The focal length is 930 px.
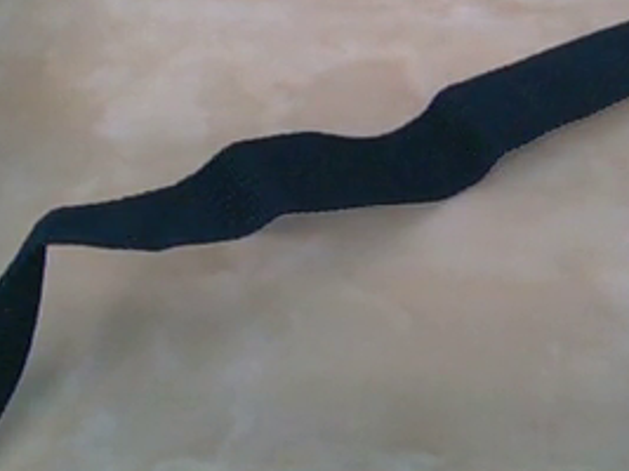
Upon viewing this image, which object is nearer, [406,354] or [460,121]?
[406,354]

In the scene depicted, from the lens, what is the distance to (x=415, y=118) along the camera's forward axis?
22.9 centimetres

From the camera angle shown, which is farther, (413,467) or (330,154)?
(330,154)

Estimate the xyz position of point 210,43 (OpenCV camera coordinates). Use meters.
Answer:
(-0.028, -0.053, 0.253)

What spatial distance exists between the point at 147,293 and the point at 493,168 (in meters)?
0.085

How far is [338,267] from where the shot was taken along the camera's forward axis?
20.8 centimetres

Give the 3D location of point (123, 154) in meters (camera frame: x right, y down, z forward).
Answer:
(-0.046, -0.020, 0.231)

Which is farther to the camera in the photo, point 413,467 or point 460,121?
point 460,121

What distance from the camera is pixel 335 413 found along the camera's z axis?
0.618ft

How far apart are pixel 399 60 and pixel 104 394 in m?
0.114

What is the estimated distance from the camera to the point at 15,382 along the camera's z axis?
19.1 cm

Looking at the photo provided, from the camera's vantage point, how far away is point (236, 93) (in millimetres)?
242

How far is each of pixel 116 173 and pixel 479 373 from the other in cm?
9.9

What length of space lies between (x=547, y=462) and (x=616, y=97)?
0.327 feet

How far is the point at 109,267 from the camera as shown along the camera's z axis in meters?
0.212

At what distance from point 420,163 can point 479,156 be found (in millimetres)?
14

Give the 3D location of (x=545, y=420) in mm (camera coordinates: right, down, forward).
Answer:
(46, 36, 184)

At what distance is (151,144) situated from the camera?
0.764ft

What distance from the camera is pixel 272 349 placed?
0.647 feet

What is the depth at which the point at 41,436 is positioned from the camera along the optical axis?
0.190 meters

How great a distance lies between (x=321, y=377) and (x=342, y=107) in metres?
0.076
